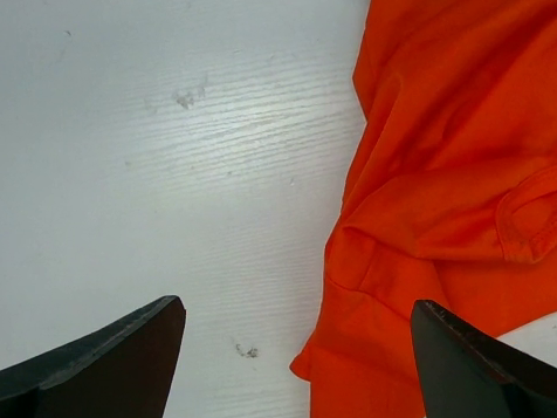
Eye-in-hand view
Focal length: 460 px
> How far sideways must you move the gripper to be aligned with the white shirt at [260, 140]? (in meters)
I don't see any white shirt in this image.
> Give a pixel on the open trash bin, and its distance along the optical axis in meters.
The camera can't see the open trash bin from here.
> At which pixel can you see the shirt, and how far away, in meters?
[503, 166], 0.267 m
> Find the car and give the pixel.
I'd need a view that shows the car, and this one doesn't.
